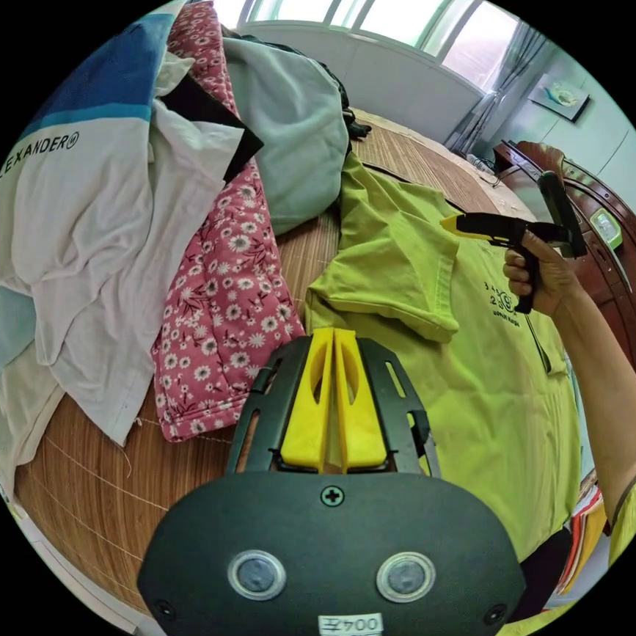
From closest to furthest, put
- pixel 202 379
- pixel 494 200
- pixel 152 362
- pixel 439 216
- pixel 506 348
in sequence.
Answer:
pixel 202 379
pixel 152 362
pixel 506 348
pixel 439 216
pixel 494 200

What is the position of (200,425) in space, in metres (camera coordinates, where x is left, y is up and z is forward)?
(0.090, -0.079, 0.129)

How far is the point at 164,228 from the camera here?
15.0 cm

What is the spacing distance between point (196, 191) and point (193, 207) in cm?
1.6

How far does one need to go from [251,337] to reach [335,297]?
0.100 meters

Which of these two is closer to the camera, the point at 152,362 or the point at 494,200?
the point at 152,362

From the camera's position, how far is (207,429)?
0.423ft

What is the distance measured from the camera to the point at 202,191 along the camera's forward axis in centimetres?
15.9

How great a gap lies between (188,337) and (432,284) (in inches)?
12.46

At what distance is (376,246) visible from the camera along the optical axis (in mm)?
266

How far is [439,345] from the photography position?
0.794 ft

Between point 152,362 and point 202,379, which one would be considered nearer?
point 202,379

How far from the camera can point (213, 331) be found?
154 millimetres

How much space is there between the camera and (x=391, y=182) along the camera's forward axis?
1.272ft

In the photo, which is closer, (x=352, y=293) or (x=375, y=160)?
(x=352, y=293)

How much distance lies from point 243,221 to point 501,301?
0.486 m

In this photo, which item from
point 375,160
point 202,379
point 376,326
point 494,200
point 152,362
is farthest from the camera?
point 494,200

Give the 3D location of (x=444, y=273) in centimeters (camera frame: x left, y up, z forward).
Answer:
(-21.4, 8.1, 31.1)

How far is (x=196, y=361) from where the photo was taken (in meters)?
0.141

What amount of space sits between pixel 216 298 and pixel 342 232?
206mm

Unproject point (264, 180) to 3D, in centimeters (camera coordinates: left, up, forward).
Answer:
(6.6, 16.6, 21.6)

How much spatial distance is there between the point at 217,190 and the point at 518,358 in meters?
0.536

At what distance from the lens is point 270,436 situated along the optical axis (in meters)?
0.064
